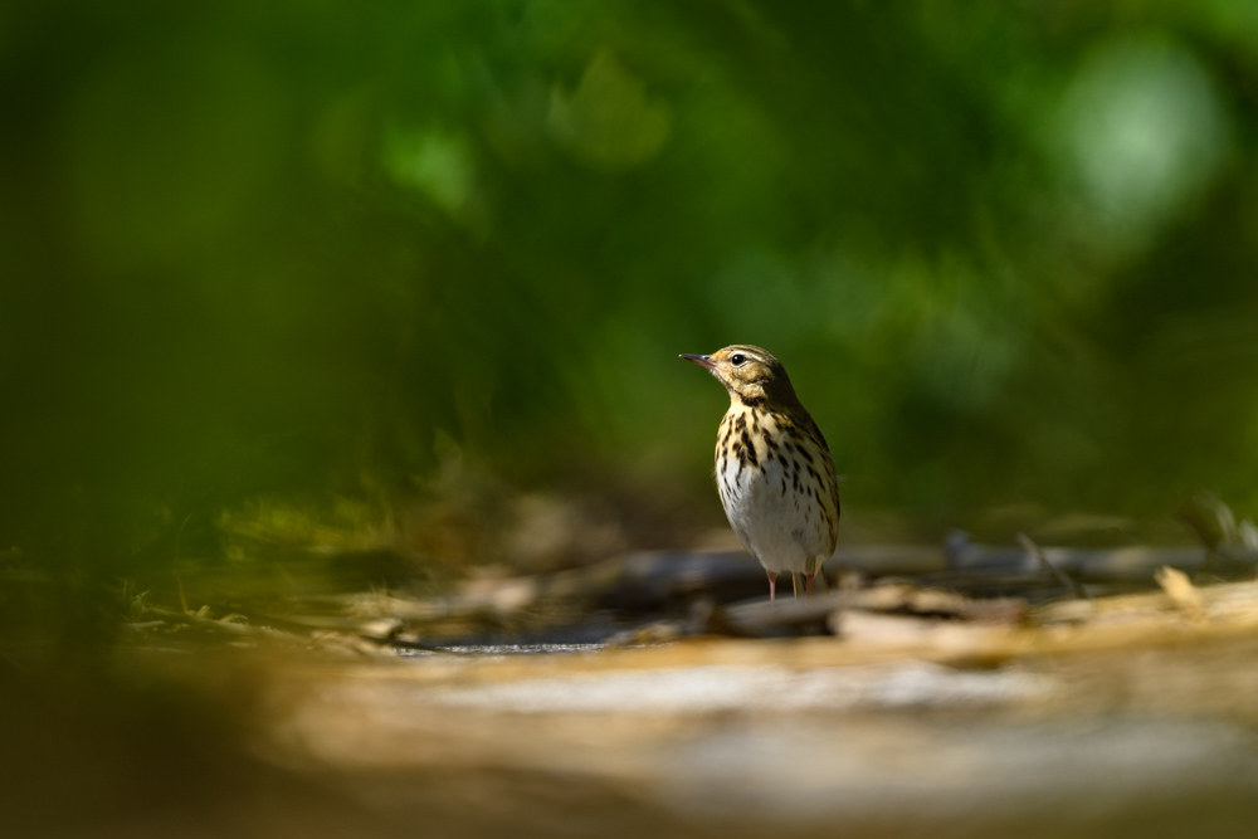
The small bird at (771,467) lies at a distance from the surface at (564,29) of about 256 mm.
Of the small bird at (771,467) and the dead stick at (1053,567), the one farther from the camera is the small bird.
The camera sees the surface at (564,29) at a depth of 912 mm.
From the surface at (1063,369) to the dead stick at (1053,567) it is 297 mm.
